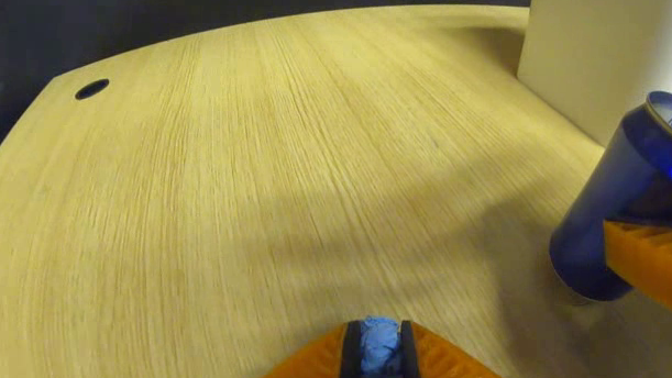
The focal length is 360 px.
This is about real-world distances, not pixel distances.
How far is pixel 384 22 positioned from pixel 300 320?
47.4 centimetres

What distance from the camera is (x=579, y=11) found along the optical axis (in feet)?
0.699

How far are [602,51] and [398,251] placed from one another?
248mm

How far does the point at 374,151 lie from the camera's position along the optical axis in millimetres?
271

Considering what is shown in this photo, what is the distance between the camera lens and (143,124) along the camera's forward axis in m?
0.320

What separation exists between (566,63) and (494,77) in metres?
0.101

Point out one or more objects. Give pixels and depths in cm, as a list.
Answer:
- dark blue pop can (648,189): 9.6 cm
- light wooden table (223,196): 24.6 cm
- white bin (631,20): 16.4 cm

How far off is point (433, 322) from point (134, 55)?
1.810ft

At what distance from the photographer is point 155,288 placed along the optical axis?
0.639 feet

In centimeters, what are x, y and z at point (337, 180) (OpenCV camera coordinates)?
(0.1, -0.7, 25.1)

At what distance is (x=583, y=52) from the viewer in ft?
0.751

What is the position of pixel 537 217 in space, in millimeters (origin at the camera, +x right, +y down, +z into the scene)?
(137, 23, 213)

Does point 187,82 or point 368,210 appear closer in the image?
point 368,210

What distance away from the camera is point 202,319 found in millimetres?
180

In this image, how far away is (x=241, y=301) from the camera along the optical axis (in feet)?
0.616

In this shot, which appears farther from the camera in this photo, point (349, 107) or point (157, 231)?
point (349, 107)

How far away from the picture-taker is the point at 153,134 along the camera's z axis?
307mm

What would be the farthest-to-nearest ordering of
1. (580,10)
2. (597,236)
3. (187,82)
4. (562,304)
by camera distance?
(187,82) → (580,10) → (562,304) → (597,236)
